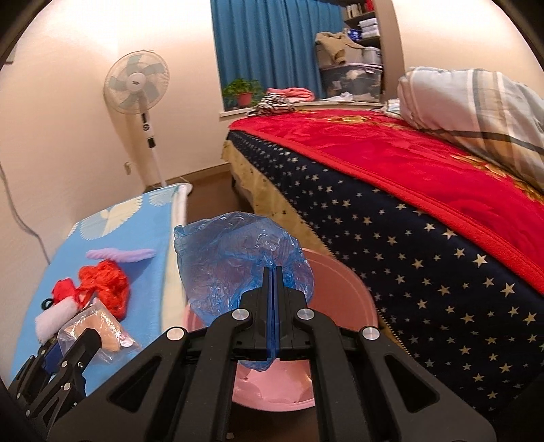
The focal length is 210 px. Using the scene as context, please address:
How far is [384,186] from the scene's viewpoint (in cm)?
21.0

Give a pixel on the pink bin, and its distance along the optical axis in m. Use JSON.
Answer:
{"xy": [343, 289], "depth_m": 0.301}

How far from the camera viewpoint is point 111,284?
24.4 centimetres

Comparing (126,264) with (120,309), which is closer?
(120,309)

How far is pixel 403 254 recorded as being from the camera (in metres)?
0.189

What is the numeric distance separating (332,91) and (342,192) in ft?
8.137

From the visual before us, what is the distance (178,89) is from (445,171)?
1.694m

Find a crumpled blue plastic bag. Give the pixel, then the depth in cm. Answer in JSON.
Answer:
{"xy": [231, 261], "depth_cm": 13.6}

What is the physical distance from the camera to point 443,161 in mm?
230

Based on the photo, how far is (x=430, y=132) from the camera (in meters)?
0.452

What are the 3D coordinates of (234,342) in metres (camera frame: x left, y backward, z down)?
(0.013, -0.066, 0.043)

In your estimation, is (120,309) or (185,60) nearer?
(120,309)

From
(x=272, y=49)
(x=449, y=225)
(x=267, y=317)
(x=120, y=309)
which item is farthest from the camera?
(x=272, y=49)

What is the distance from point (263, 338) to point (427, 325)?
0.198m

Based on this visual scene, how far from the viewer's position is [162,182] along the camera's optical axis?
1.371m

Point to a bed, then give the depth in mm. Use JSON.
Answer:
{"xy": [425, 210], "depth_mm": 163}

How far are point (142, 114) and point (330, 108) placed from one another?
5.349ft

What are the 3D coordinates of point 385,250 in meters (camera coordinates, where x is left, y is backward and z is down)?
(-0.131, -0.215, 0.032)

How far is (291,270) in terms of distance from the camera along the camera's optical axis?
0.126 m

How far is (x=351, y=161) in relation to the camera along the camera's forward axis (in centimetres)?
28.1
